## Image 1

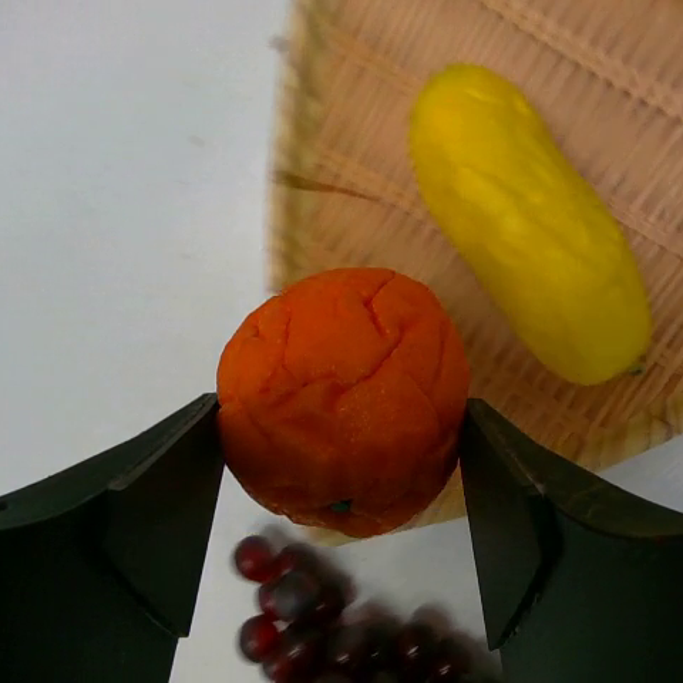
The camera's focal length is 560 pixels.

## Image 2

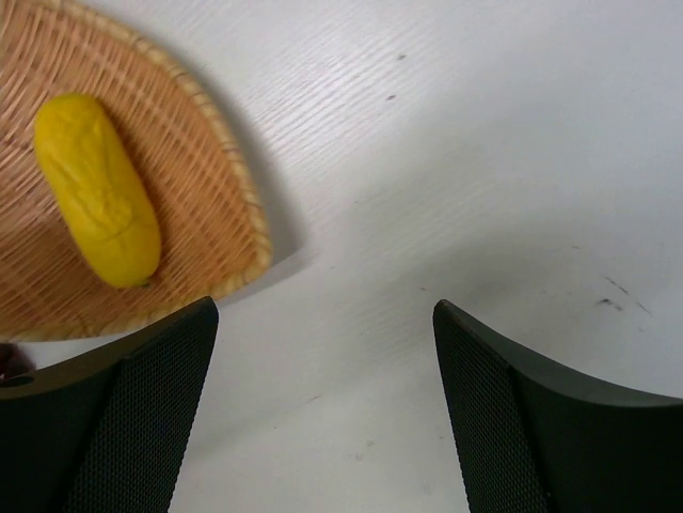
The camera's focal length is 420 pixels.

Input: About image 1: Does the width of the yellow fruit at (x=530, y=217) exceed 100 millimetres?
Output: Nope
